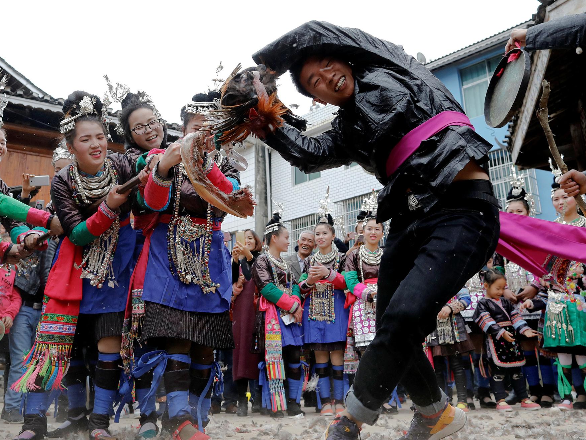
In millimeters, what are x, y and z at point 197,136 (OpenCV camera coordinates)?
(-476, -417, 2585)

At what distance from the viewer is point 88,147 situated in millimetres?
3334

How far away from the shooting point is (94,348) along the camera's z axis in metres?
3.43

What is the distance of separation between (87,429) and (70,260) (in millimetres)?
1013

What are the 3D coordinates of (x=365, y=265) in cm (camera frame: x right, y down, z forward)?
(84, 54, 599)

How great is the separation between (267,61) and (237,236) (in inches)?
196

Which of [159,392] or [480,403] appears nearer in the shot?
[159,392]

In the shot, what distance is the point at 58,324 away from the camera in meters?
3.09

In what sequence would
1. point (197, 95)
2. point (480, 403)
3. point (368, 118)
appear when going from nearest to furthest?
point (368, 118) → point (197, 95) → point (480, 403)

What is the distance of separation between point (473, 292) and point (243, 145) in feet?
15.2

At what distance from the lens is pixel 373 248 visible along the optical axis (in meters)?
6.15

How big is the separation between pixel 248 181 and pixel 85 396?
662 inches

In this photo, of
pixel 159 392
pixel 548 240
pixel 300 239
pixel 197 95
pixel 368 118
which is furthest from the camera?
pixel 300 239

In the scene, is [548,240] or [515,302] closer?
[548,240]

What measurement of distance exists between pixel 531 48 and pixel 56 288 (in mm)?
2879

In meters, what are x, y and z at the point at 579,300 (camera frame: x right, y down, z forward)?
(2.93, 0.82, 5.20)

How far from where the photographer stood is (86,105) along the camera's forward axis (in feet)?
11.1

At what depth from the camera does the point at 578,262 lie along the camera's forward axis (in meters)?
2.92

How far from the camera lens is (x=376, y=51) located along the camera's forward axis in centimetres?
236

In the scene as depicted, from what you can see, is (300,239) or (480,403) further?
(300,239)

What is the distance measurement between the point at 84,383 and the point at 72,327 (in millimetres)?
464

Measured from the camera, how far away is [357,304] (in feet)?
19.1

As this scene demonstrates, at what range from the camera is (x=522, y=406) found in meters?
5.55
